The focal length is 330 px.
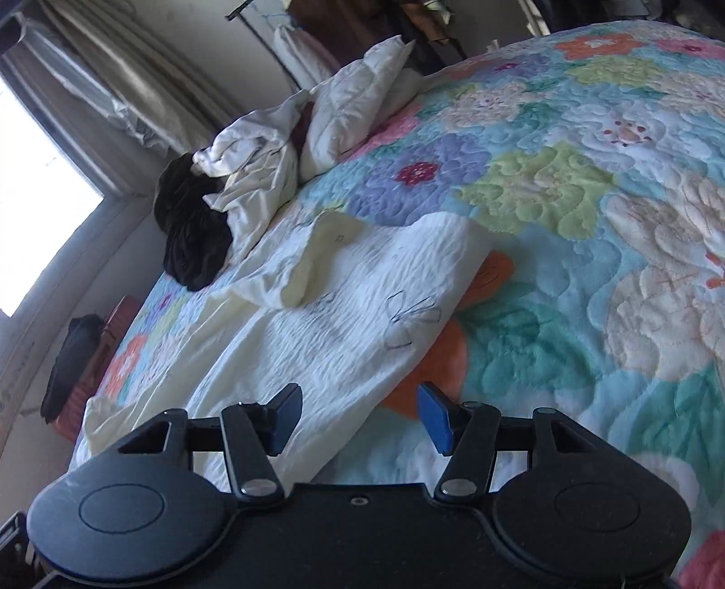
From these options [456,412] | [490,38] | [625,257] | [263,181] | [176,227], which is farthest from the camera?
[490,38]

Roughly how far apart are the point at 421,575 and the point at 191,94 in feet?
5.013

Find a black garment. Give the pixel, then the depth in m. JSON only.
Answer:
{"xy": [190, 231], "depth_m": 0.555}

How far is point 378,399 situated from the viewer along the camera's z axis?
0.159m

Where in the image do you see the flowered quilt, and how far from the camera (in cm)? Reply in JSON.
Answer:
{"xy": [567, 236], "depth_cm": 17.3}

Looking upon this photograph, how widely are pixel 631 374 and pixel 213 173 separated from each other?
0.701m

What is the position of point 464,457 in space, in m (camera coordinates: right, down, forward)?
(0.023, 0.031, 0.066)

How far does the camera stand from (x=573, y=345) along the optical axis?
137 mm

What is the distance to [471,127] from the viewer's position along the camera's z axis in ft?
1.070

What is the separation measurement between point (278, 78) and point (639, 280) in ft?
4.725

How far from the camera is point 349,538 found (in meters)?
0.046

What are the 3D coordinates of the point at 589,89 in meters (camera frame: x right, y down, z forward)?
(0.260, -0.253, 0.248)

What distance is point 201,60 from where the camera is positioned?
3.455ft

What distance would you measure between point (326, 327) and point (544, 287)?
133 mm

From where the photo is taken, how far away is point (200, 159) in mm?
590

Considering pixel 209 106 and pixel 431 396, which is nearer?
pixel 431 396

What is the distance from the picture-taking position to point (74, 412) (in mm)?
563

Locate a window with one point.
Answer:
[32,190]

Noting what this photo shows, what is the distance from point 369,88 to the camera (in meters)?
0.442

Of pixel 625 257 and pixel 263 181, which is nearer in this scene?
pixel 625 257
